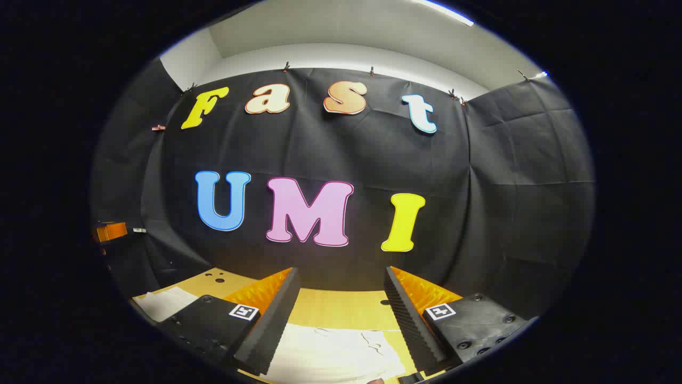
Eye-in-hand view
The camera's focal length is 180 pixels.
What depth does the camera see point (467, 212) at? No need to be exact.
Maybe 30 inches.
What's the range from the camera to point (376, 252)? No need to be exact.
30 inches, roughly.
I need to know: is point (310, 145) over 15 inches from the camera? Yes or no?
yes
